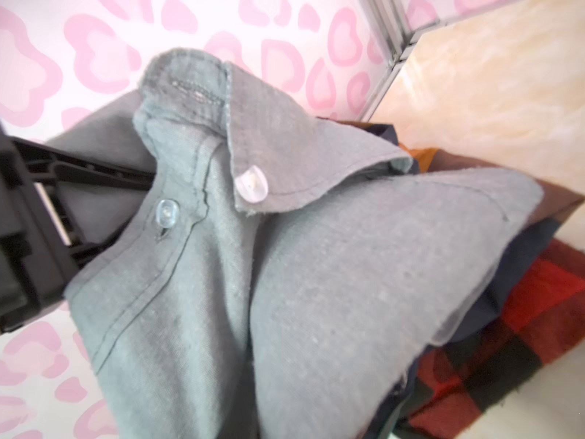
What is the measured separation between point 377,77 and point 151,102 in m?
0.447

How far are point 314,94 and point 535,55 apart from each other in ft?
0.765

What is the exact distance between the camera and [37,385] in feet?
0.875

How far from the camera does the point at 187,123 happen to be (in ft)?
0.274

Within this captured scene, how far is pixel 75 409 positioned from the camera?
298 mm

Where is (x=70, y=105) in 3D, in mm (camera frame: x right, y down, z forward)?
(-224, -107, 225)

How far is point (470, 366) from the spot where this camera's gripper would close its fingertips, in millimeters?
128

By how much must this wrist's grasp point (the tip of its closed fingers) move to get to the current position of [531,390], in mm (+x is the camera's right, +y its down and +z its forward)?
(142, 38, 55)

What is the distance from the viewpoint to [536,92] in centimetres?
22.6

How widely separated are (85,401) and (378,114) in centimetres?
53.1

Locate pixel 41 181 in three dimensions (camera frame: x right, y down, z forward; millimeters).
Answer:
(-104, -15, 92)

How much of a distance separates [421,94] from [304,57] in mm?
163

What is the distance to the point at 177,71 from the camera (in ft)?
0.272

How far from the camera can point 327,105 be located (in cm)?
39.9

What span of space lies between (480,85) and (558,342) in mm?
229

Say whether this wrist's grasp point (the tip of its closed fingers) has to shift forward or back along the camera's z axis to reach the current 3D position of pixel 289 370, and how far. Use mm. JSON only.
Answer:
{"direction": "back", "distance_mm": 29}

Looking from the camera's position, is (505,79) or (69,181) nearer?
(69,181)

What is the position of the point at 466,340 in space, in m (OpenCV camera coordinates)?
(0.099, 0.065, 0.152)

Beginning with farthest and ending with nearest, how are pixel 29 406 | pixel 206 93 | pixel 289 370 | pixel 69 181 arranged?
pixel 29 406 → pixel 69 181 → pixel 206 93 → pixel 289 370

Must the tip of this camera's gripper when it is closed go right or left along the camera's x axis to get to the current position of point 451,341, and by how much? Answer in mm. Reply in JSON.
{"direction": "right", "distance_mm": 101}

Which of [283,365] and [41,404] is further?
[41,404]

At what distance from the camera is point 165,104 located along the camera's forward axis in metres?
0.080

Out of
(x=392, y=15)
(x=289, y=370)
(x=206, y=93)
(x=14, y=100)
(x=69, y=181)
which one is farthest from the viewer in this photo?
(x=392, y=15)

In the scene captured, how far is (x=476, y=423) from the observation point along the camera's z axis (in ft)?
0.506

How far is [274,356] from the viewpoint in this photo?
6.9 cm

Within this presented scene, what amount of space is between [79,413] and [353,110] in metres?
0.585

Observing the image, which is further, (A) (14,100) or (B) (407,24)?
(B) (407,24)
